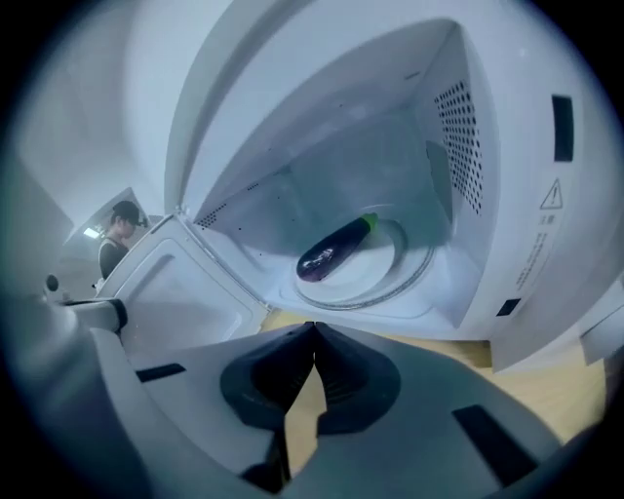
| the spot at (196, 156) depth | 79 millimeters |
| dist the spot at (384, 290) to the spot at (278, 157) | 273 millimeters |
| the spot at (397, 137) range from camera | 195 millimeters |
| the spot at (274, 172) distance from the spot at (390, 294) | 313 millimeters |
